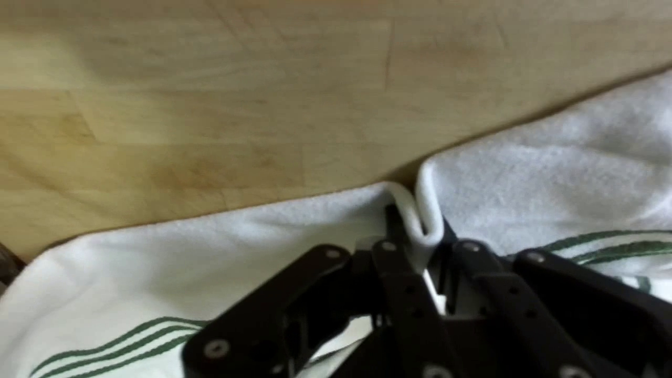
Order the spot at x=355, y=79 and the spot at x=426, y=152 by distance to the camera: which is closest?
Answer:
spot at x=355, y=79
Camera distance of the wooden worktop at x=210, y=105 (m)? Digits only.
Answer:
0.132
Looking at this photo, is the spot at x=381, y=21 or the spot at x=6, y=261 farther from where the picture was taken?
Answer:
spot at x=6, y=261
